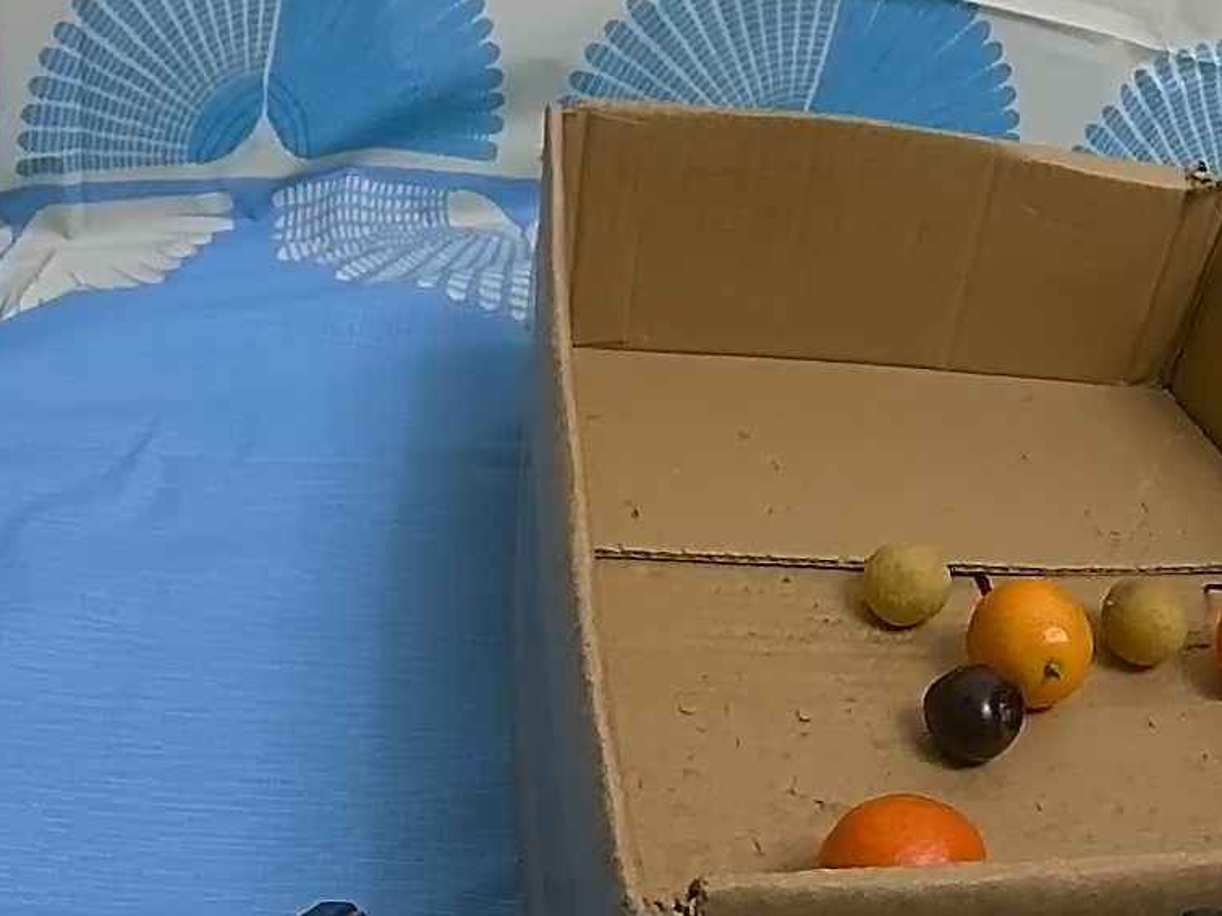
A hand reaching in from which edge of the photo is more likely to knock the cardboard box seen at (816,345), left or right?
right
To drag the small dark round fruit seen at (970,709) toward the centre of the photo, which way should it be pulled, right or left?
left
